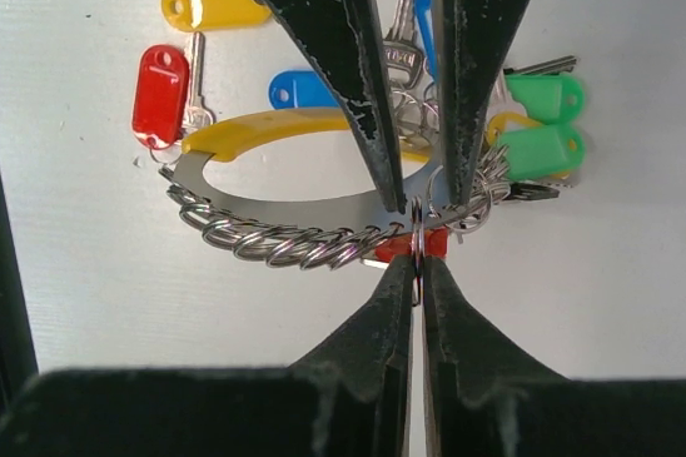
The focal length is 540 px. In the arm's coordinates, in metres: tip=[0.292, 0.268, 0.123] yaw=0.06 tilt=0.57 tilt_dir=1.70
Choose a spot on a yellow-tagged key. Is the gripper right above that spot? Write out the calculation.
Yellow-tagged key: pixel (207, 3)
Going straight down, the gripper lands at: (429, 163)
Offset right in the picture ≈ -0.097 m
Offset up in the picture ≈ 0.073 m
Picture right, in the arm's axes = (cos(yaw), sin(yaw)) = (cos(0.06), sin(0.06)) = (0.998, 0.060)
Picture up, in the arm's axes = (-sin(yaw), cos(yaw)) = (-0.060, 0.998)
Move = offset right × picture right + offset up × picture up = -0.097 × (0.998, 0.060) + 0.073 × (-0.060, 0.998) = (-0.101, 0.067) m
New position = tip + move = (0.292, 0.268) + (-0.101, 0.067) = (0.191, 0.335) m
Length of the move = √((-0.101)² + 0.067²) = 0.121 m
Lined up (within 0.02 m)? 0.121 ≥ 0.02, so no
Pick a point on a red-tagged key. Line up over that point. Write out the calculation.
Red-tagged key: pixel (163, 63)
Going straight down, the gripper lands at: (429, 163)
Offset right in the picture ≈ -0.120 m
Offset up in the picture ≈ 0.047 m
Picture right, in the arm's axes = (cos(yaw), sin(yaw)) = (cos(0.06), sin(0.06)) = (0.998, 0.060)
Picture up, in the arm's axes = (-sin(yaw), cos(yaw)) = (-0.060, 0.998)
Move = offset right × picture right + offset up × picture up = -0.120 × (0.998, 0.060) + 0.047 × (-0.060, 0.998) = (-0.123, 0.040) m
New position = tip + move = (0.292, 0.268) + (-0.123, 0.040) = (0.169, 0.308) m
Length of the move = √((-0.123)² + 0.040²) = 0.129 m
Lined up already (within 0.02 m)? 0.129 ≥ 0.02, so no
